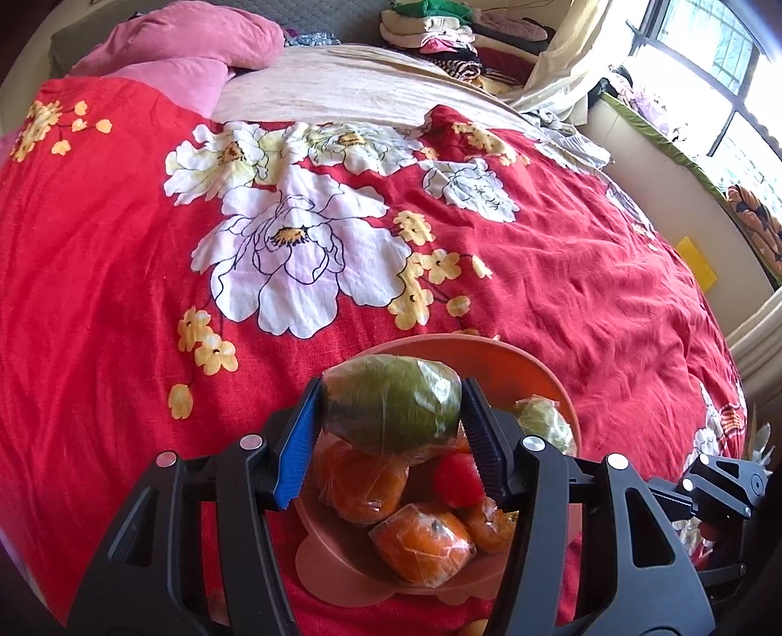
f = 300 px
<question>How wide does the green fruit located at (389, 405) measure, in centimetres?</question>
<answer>roughly 4.9 cm</answer>
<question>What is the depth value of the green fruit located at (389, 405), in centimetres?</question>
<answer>Maybe 9.7 cm.</answer>
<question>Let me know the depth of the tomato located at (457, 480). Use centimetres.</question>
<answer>Depth: 11.0 cm.</answer>
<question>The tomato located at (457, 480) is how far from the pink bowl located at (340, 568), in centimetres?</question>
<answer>Somewhere around 6.5 cm.</answer>
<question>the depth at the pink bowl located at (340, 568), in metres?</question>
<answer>Estimated at 0.093 m.</answer>
